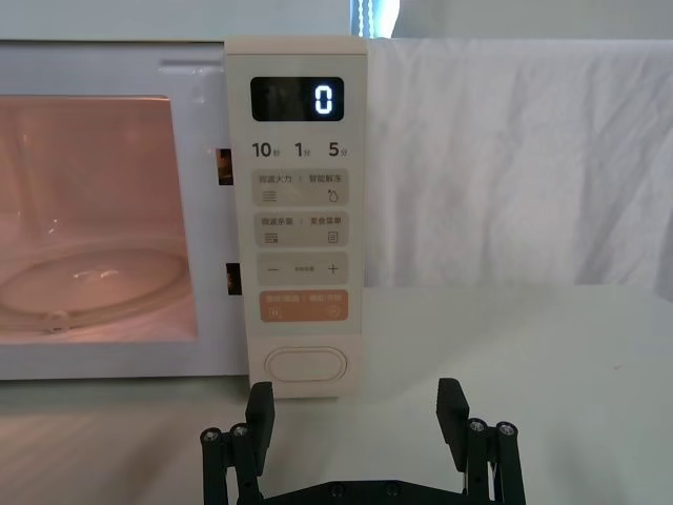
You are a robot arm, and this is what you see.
Teleop here, how wide is the display at 281,99 so I can set the jaws? Measure in inches. Roughly is fine. around 1 inch
What's the 3D distance the display at 281,99 to the button at 288,363? Measure in inches. Roughly is fine. around 7 inches
What's the real length of the display at 281,99, longest dimension? Measure in inches. Roughly is fine. around 2 inches
What is the longest measurement of the button at 288,363? Measure in inches. Roughly is fine. around 2 inches
